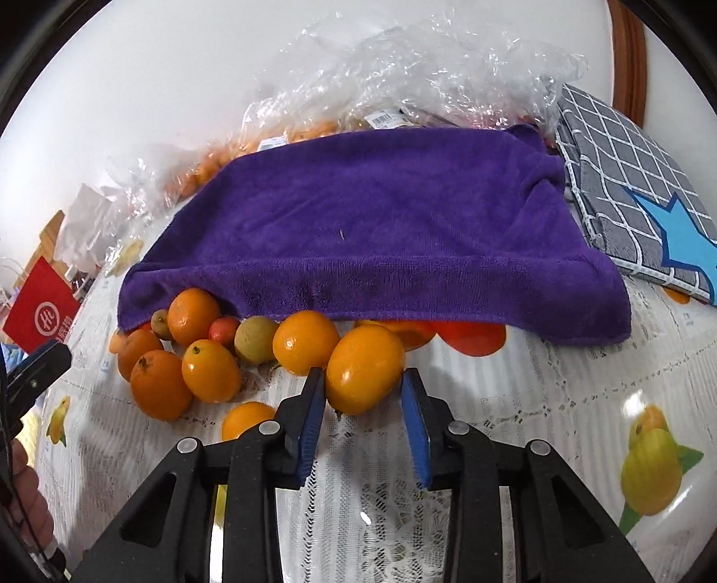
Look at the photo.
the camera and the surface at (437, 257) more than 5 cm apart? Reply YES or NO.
YES
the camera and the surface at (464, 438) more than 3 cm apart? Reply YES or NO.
YES
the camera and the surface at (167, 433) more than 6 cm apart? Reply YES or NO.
YES
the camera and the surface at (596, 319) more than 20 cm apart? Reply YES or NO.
NO
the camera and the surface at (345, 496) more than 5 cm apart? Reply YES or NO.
YES
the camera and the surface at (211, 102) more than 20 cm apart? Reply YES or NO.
YES
